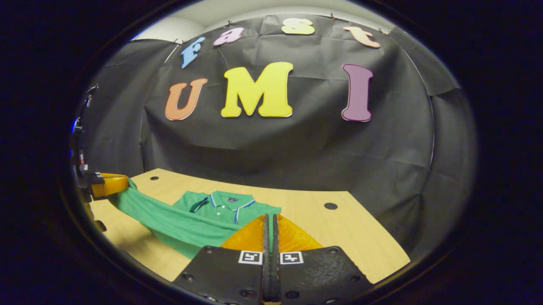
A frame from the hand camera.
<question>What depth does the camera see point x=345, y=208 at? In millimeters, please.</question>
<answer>440 mm</answer>
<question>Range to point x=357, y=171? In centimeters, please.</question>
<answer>54.0 cm</answer>
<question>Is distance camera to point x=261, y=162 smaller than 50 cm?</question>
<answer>nope</answer>
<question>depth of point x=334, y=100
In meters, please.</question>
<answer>0.468 m</answer>
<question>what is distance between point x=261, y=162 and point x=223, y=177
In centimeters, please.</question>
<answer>23.9 cm</answer>
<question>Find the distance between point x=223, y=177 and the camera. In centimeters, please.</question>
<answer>67.5 cm</answer>
